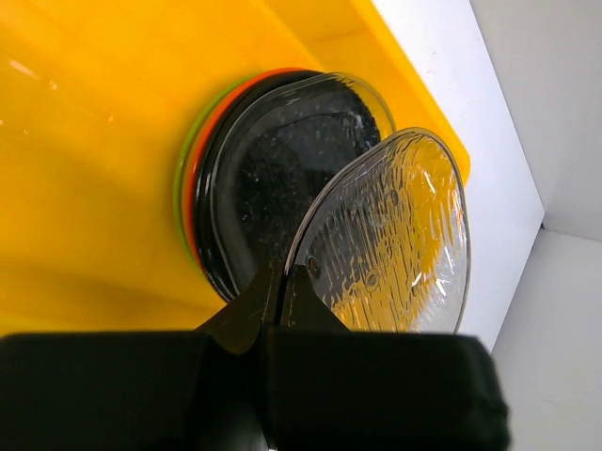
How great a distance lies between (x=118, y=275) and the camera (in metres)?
0.200

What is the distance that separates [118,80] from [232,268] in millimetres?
108

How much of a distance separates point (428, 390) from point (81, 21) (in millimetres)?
202

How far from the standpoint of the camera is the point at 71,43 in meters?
0.163

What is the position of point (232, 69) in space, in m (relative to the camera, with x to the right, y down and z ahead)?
(-0.040, -0.094, 0.218)

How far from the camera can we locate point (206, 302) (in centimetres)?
24.3

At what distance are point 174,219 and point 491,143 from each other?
0.453 meters

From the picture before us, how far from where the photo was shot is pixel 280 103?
0.625 feet

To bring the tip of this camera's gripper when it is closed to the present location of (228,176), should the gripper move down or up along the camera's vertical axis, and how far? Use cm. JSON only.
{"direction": "up", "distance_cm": 4.2}

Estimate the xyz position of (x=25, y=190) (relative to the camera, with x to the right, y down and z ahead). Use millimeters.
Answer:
(-123, -17, 164)

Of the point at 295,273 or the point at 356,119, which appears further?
the point at 356,119

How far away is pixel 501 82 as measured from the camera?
0.473m

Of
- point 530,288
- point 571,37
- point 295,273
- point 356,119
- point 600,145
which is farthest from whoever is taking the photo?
point 530,288

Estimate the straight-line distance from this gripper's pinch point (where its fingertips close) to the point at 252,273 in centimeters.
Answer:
4.8

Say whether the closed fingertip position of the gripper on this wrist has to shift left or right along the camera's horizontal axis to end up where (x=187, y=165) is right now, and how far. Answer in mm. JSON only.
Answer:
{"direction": "left", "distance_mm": 51}

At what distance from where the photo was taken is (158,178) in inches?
8.02

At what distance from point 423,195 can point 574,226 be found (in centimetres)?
76.3

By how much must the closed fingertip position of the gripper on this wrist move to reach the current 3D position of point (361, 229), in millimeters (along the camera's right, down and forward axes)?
(35, -16, 26)

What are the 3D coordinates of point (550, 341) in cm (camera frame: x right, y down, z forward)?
(52.1, 23.5, 76.3)

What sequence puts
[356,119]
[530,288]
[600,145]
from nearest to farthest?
[356,119]
[600,145]
[530,288]

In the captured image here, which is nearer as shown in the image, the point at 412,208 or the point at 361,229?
the point at 361,229

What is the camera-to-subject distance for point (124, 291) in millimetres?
205

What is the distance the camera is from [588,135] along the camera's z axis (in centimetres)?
49.5

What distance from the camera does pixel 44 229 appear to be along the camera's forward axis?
17.2 centimetres

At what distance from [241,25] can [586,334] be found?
33.99 inches

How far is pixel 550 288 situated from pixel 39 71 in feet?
3.083

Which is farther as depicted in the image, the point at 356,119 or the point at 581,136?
the point at 581,136
